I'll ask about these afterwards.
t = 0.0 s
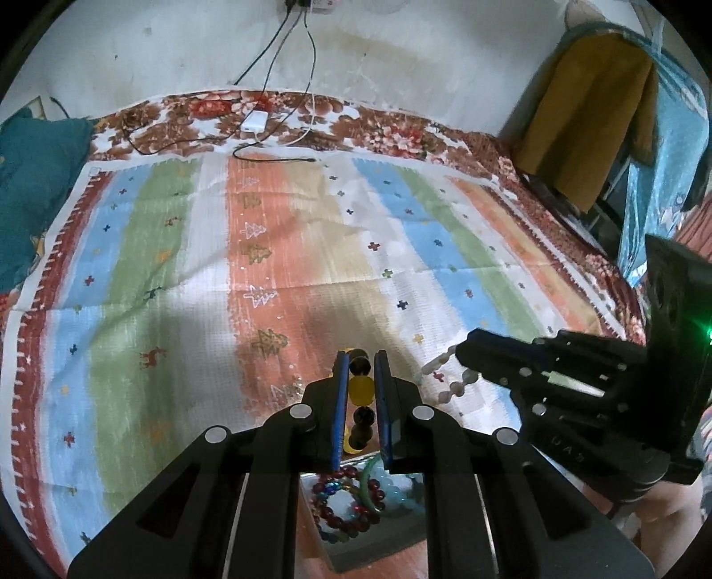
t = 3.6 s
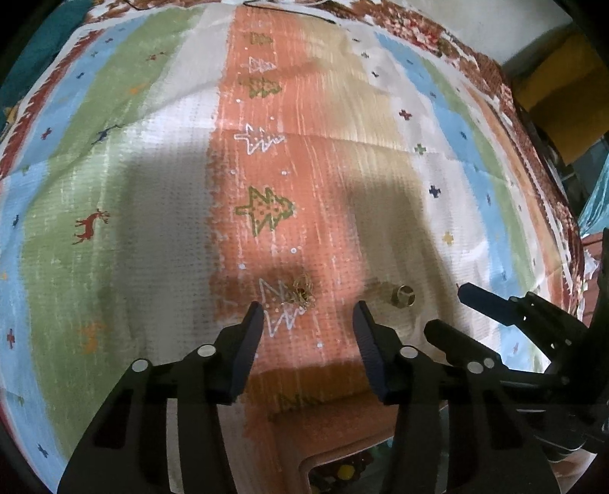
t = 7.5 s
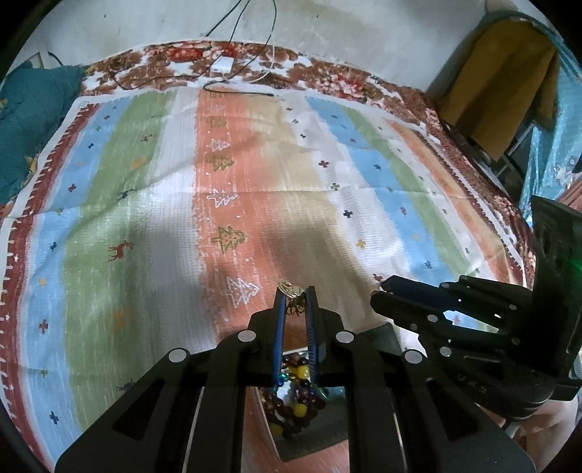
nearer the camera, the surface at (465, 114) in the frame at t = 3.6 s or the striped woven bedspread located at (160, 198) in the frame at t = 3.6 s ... The striped woven bedspread located at (160, 198) in the frame at t = 3.6 s.
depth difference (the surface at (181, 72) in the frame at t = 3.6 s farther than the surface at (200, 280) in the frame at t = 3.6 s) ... 1.3 inches.
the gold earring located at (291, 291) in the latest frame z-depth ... 4.6 inches.
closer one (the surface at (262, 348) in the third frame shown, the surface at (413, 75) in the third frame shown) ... The surface at (262, 348) in the third frame shown.
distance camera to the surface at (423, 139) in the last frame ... 30.9 inches.
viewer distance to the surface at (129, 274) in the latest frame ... 7.8 inches.
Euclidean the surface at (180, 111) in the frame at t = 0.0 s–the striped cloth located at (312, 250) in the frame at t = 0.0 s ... 27.3 inches.
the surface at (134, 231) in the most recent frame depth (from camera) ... 9.0 inches.
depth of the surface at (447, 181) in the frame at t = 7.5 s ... 24.3 inches.
